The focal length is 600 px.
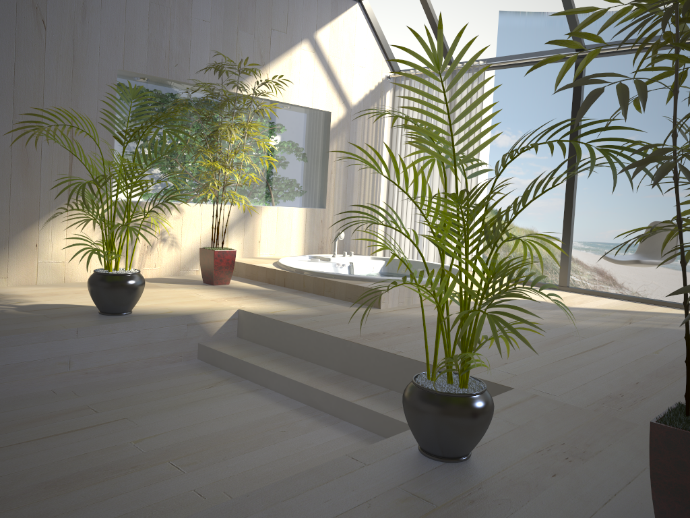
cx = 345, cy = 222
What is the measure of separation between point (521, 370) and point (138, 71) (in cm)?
348

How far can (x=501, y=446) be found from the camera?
179 centimetres

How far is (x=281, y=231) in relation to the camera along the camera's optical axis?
18.4 ft

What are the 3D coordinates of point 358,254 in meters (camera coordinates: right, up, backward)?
(0.14, -0.33, -6.24)

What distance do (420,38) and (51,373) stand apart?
2.42m

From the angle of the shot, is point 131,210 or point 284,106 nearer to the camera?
point 131,210

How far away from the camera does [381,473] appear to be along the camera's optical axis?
1.57 metres

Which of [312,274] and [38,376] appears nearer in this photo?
[38,376]

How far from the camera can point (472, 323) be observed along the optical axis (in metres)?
1.64

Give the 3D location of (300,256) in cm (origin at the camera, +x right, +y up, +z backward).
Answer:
(-41, -30, -540)

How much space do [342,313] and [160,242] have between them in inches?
72.4

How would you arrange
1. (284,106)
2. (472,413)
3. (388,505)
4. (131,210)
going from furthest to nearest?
(284,106) → (131,210) → (472,413) → (388,505)

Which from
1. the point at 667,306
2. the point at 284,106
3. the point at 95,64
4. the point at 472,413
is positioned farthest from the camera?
the point at 284,106

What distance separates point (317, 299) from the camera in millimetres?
4110

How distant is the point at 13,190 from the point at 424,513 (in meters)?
3.60

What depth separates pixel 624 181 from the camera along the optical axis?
14.3 m

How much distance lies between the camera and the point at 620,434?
1.94 metres

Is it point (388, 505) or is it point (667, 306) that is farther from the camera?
point (667, 306)

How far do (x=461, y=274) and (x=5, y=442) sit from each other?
1.81 metres

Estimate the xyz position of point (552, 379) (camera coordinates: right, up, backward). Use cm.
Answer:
(88, -66, -252)

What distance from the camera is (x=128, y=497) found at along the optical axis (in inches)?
73.9

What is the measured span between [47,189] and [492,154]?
12.3m

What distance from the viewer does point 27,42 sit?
3935 millimetres
